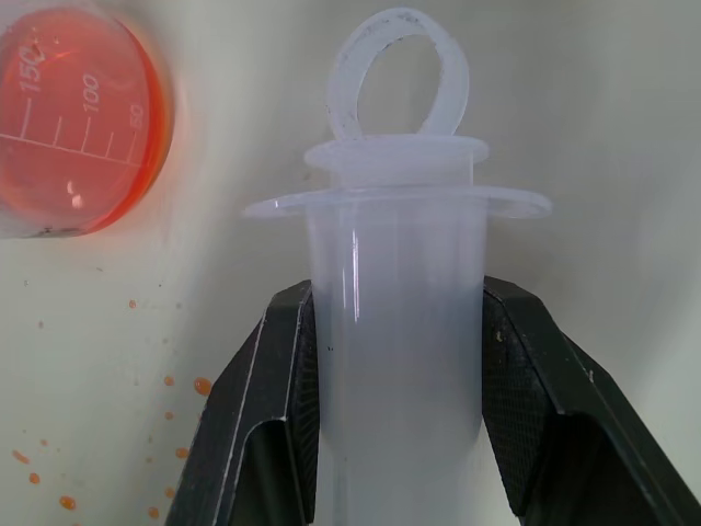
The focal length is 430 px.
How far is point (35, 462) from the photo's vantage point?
0.473 ft

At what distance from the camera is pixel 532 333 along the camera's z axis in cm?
6.8

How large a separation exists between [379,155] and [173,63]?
0.073 metres

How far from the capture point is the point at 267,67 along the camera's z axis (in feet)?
0.353

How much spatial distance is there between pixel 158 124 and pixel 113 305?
55mm

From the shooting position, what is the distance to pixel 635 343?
0.307 ft

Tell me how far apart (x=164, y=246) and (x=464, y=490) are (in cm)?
9.7

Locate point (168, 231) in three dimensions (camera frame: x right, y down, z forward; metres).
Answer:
(-0.049, -0.008, 0.120)

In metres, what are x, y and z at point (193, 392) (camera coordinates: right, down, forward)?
(-0.044, 0.038, 0.125)

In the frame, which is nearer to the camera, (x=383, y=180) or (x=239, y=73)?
(x=383, y=180)

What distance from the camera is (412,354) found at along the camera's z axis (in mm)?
77

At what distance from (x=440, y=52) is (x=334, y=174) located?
1.21 inches

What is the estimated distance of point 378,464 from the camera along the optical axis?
3.19 inches

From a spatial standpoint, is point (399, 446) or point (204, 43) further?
point (204, 43)

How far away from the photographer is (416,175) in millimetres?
77

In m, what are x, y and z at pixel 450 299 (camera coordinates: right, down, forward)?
(0.019, 0.007, 0.077)

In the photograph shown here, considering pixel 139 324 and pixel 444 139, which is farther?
pixel 139 324

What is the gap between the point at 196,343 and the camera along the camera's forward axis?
123mm

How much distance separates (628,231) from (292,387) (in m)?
0.080

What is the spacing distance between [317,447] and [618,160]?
8.6cm

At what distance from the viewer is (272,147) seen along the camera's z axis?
4.37 inches
